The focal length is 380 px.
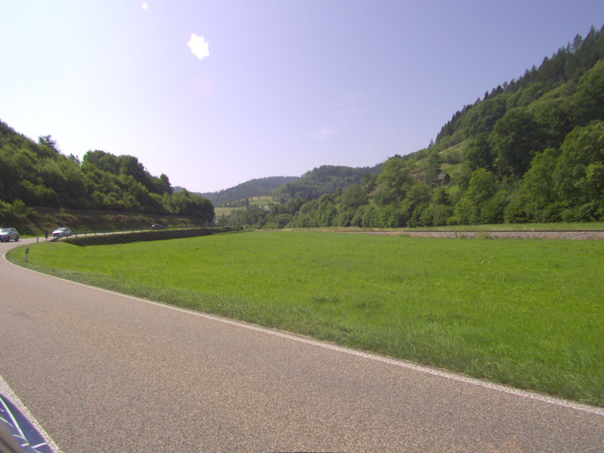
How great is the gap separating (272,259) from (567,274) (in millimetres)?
19081

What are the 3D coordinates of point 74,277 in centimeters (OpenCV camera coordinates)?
(-745, 162, 1243)

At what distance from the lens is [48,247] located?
4462 centimetres

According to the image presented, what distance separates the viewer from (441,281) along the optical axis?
44.9ft

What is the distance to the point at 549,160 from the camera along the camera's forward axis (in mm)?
74913

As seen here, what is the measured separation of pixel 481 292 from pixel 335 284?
16.7 feet

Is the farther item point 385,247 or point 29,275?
point 385,247

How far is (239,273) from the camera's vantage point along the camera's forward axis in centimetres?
1974

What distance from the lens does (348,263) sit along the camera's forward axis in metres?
21.7

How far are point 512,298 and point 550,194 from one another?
79.9m

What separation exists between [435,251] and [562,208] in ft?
192

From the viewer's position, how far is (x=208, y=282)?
49.5 ft

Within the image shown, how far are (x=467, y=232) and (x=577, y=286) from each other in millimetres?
43119

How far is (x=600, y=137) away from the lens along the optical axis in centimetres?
6192

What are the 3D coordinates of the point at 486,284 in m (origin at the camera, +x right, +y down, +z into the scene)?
(6.12, 1.88, 12.38)

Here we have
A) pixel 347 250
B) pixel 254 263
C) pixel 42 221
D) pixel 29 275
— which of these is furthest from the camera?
pixel 42 221

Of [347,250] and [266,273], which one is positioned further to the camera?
[347,250]

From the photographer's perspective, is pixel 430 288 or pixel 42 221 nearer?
pixel 430 288

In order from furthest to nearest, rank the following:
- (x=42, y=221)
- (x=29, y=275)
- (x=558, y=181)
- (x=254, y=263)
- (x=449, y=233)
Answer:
1. (x=42, y=221)
2. (x=558, y=181)
3. (x=449, y=233)
4. (x=254, y=263)
5. (x=29, y=275)

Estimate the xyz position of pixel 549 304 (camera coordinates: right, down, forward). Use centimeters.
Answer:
(637, 194, 960)

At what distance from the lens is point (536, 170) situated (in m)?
75.5

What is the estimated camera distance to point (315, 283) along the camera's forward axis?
14.8m

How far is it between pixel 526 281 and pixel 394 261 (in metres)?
9.23
